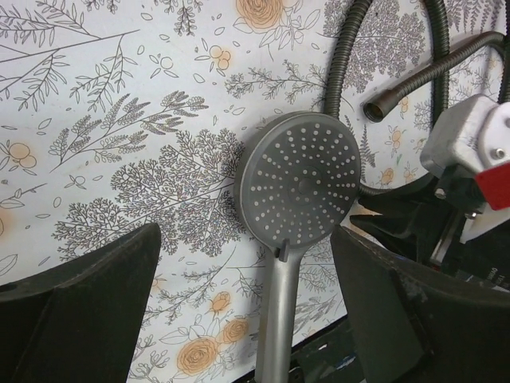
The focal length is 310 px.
Would pushing the black hose at (376, 109) away from the handle at (282, 267) send it rightward in this image?
yes

Which side of the frame, right or left, would you cut away to lose the black hose at (376, 109) while keeping the handle at (282, 267)?
right

In pixel coordinates where y counts downward from the top row, which of the black hose at (376, 109) or the handle at (282, 267) has the larger y value?
the handle

